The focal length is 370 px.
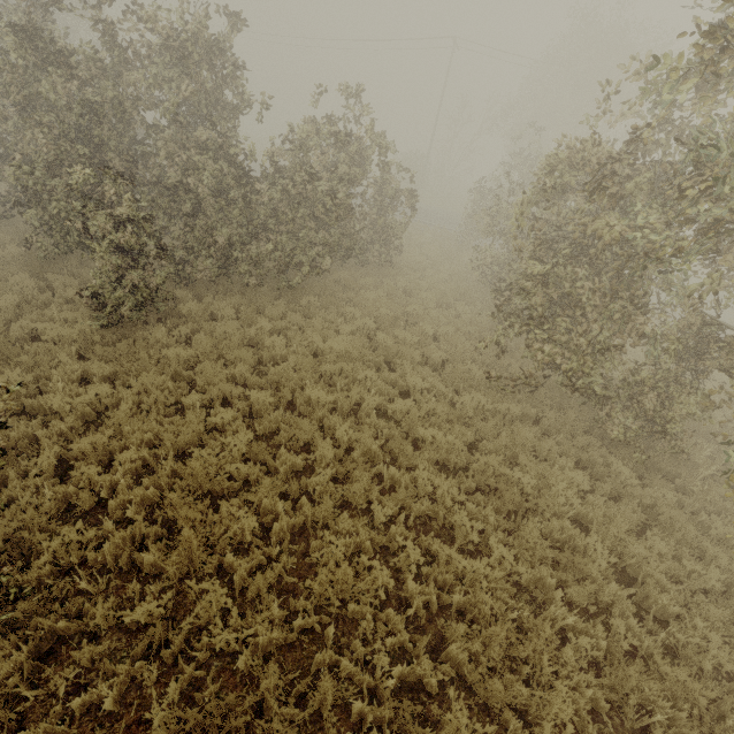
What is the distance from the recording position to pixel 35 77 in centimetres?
811

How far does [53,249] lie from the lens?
948cm

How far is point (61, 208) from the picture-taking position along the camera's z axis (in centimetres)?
845

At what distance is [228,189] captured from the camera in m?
10.2

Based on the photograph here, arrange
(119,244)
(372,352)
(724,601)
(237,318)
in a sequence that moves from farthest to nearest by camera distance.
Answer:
(237,318), (372,352), (119,244), (724,601)

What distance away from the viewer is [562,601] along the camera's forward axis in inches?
206

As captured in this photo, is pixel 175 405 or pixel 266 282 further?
pixel 266 282

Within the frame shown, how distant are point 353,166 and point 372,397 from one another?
770 cm

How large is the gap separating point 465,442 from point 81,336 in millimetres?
8336

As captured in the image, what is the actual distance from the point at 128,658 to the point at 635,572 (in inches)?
272

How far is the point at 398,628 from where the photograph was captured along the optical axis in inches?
176

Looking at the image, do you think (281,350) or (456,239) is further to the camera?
(456,239)

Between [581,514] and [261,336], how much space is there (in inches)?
301

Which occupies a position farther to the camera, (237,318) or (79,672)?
(237,318)

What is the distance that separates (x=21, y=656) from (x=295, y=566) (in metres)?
2.73

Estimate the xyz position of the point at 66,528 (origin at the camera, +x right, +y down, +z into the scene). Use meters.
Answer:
(-3.56, 1.91, 4.36)

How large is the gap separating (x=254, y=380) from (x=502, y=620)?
6.02 meters

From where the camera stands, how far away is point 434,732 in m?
3.61

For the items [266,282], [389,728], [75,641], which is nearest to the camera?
[389,728]

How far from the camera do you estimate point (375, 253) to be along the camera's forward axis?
1414 centimetres

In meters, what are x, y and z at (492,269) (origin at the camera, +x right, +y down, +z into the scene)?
(4.78, -3.70, 13.98)

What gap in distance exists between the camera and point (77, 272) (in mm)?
10627

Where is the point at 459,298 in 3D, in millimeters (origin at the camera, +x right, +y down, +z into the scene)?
(3406, -2533, 13562)
